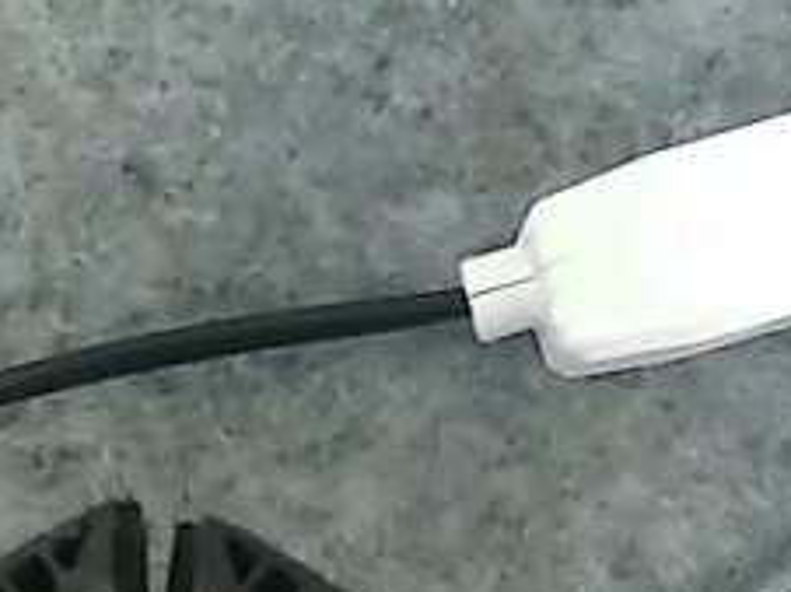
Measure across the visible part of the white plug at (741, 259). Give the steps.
Physical span ≈ 1.9 cm
Edge pixels: (706, 142), (763, 330)
Span in the image = sqrt((763 - 706)^2 + (330 - 142)^2) = 196 px
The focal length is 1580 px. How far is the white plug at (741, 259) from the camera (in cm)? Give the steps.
Depth = focal length * physical span / span in the image = 1580 * 1.9 / 196 = 15.3 cm
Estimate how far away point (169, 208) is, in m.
0.18
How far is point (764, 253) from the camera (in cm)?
15.5
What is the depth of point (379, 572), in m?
0.18
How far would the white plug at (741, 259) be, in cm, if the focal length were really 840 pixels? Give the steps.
Depth = focal length * physical span / span in the image = 840 * 1.9 / 196 = 8.1 cm
